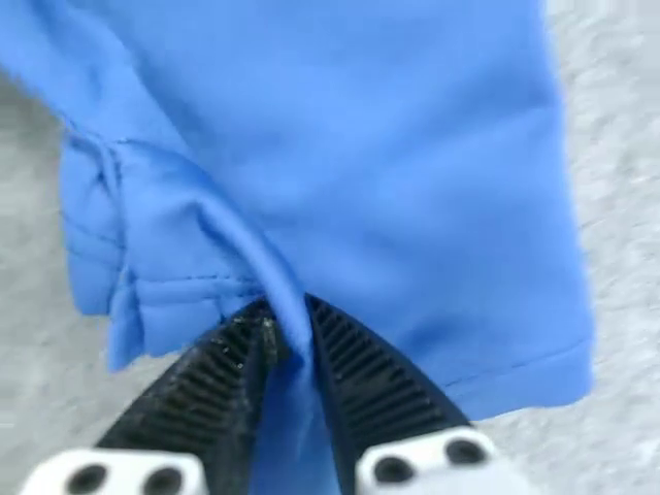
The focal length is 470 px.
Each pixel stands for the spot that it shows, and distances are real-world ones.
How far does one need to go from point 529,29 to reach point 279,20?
0.236 ft

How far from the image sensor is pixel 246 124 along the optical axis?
0.128 meters

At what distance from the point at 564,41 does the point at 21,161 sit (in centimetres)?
16.8

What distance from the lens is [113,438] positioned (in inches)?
3.19

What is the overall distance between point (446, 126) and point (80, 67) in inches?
3.95

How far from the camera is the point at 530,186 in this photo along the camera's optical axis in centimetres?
15.0

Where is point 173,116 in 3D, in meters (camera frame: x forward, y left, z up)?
(0.126, 0.040, 0.033)

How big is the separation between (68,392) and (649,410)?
0.254 metres

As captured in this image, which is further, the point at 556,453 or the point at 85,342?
the point at 556,453

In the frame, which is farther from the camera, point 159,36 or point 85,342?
point 85,342

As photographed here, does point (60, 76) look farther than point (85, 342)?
No

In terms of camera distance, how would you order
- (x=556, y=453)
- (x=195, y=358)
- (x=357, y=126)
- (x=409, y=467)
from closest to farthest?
(x=409, y=467) < (x=195, y=358) < (x=357, y=126) < (x=556, y=453)

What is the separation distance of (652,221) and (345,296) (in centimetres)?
12.8

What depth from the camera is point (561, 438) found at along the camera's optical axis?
22.0 cm

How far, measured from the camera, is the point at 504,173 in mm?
147

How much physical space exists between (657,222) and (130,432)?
0.646 feet

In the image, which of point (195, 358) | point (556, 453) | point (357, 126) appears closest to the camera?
point (195, 358)

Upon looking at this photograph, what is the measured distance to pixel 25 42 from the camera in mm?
109

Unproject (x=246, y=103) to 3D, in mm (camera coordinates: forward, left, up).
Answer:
(126, 21, 37)

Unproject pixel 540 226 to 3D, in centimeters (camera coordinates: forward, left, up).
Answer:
(15.4, -7.1, 0.5)

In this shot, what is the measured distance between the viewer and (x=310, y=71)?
127mm

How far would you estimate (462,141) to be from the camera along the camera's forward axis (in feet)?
0.473

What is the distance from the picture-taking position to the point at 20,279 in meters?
0.145
